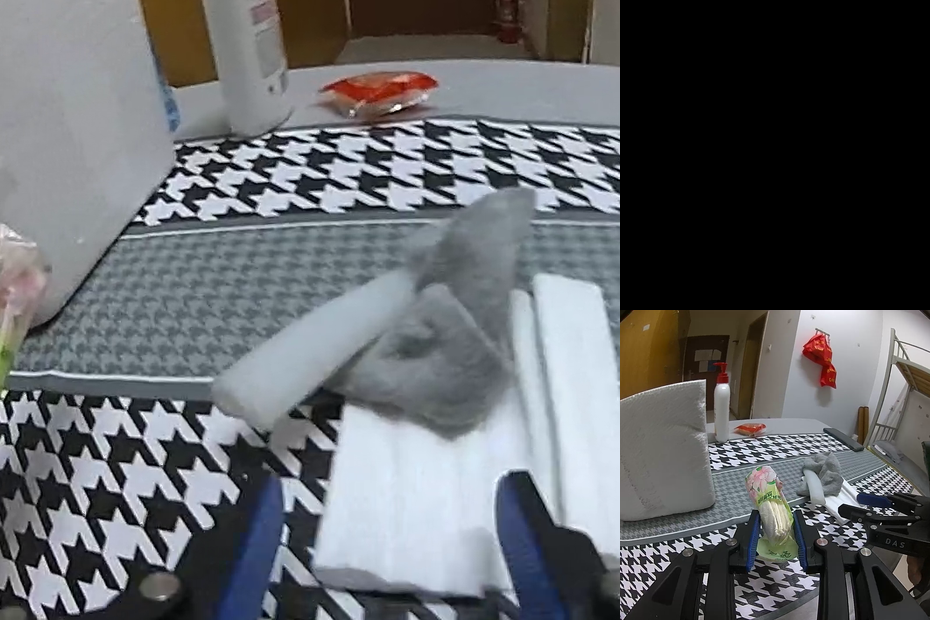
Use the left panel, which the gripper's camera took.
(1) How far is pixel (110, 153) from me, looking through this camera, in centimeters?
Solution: 28.4 centimeters from the camera.
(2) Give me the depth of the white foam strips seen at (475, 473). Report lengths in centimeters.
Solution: It's 14.9 centimeters away.
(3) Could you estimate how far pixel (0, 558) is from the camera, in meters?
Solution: It's roughly 0.155 meters from the lens.
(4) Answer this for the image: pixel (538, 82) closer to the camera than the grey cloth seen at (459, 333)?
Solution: No
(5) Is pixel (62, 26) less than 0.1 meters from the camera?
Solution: No
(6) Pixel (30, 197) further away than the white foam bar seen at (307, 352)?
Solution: Yes
